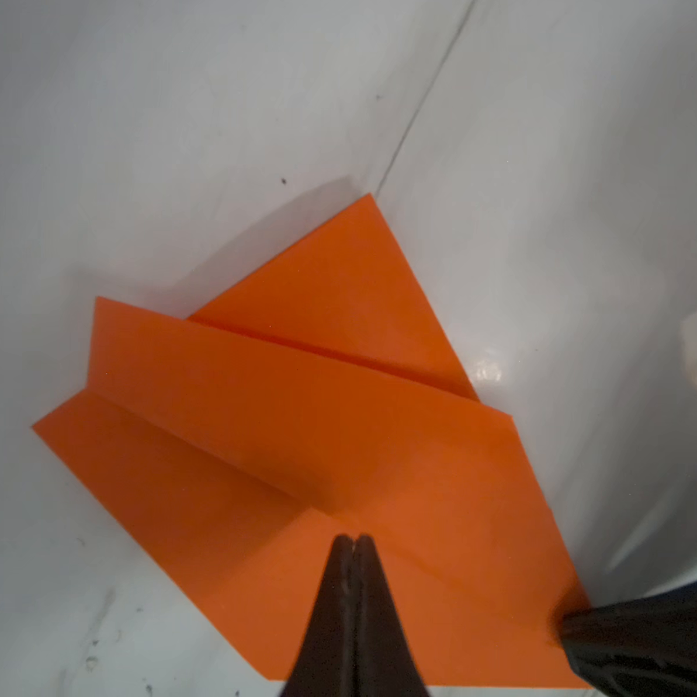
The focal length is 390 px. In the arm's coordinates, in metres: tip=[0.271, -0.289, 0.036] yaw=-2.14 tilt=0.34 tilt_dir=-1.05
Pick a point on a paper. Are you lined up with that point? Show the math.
Paper: pixel (313, 421)
Going straight down, the gripper lands at: (337, 515)
Error right in the image ≈ -0.006 m
Error up in the image ≈ 0.027 m
Image right, in the arm's axes = (cos(yaw), sin(yaw)) = (cos(-2.14), sin(-2.14)) = (-0.539, -0.842)
Image up, in the arm's axes = (-sin(yaw), cos(yaw)) = (0.842, -0.539)
Move = error right · image right + error up · image up = -0.006 · (-0.539, -0.842) + 0.027 · (0.842, -0.539) = (0.026, -0.010) m
Goal = tip + move = (0.271, -0.289) + (0.026, -0.010) = (0.297, -0.299) m
Distance to move = √(0.026² + (-0.010)²) = 0.028 m
Lined up (within 0.02 m)? 0.028 ≥ 0.02, so no
